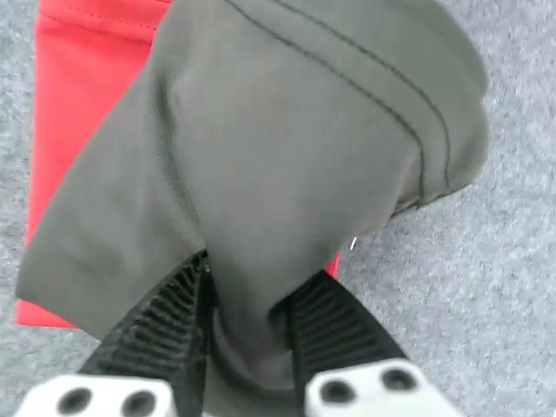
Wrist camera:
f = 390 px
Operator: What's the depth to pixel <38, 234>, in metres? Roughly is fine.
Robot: 0.17m
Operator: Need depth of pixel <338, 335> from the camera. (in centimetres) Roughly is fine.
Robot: 9cm
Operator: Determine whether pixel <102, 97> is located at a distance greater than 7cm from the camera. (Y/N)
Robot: Y
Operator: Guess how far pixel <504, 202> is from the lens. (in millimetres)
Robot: 271mm
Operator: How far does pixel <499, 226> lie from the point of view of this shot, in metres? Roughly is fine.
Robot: 0.27m
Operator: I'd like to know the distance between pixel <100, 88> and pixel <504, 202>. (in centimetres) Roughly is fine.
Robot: 26cm
